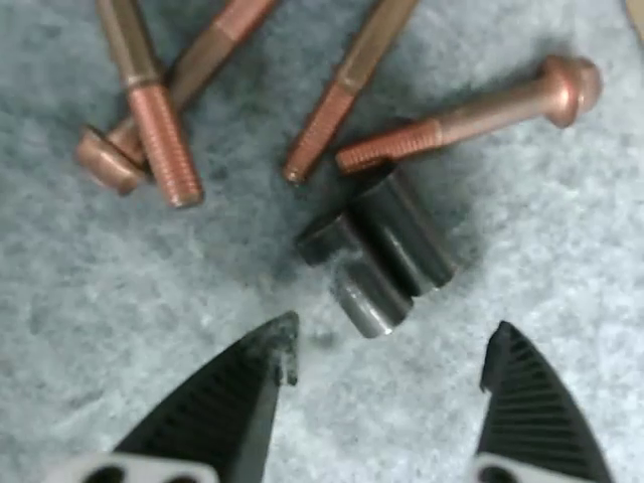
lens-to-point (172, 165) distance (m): 0.104
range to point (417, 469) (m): 0.145
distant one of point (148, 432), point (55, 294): point (55, 294)
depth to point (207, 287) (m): 0.126
